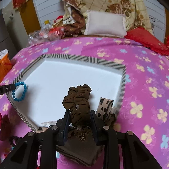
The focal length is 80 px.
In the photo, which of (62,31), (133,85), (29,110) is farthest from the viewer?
(62,31)

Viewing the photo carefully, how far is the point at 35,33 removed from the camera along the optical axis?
0.633m

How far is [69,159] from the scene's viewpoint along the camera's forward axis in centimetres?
9.3

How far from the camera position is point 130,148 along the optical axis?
0.141 feet

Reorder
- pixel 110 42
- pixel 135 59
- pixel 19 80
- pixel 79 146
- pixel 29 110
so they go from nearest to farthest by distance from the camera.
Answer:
1. pixel 79 146
2. pixel 29 110
3. pixel 19 80
4. pixel 135 59
5. pixel 110 42

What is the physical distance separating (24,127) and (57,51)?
1.271 feet

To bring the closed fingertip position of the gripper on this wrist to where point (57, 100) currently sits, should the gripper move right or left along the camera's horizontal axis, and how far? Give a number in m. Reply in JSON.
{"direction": "left", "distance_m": 0.056}

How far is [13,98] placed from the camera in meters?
0.198

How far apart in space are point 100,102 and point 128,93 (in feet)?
0.285

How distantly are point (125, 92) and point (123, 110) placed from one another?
0.161ft

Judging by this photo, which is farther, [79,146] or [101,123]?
[79,146]

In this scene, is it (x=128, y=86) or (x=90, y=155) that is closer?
(x=90, y=155)

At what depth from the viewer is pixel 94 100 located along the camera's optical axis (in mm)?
172

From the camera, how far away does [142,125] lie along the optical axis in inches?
4.64

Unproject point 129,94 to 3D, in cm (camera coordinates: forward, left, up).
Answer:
(17.3, -11.2, -2.1)

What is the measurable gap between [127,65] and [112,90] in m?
0.136

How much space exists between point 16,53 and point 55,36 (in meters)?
0.898

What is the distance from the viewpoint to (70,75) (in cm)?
23.3

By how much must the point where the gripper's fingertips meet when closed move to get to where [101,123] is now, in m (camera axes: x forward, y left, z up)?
(-0.042, -0.028, 0.005)

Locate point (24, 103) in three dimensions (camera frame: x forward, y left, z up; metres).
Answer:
(0.182, 0.173, -0.051)

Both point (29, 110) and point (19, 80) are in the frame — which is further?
point (19, 80)

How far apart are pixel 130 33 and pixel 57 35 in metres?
0.674

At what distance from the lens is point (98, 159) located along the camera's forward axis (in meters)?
0.090

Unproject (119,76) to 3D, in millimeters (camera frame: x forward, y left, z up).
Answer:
(212, -99, 24)

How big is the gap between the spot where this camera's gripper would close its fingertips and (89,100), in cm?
5.3

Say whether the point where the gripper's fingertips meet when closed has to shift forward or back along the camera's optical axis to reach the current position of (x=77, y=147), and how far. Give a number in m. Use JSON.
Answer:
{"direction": "back", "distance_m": 0.019}

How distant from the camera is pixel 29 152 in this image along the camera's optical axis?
3.4 cm
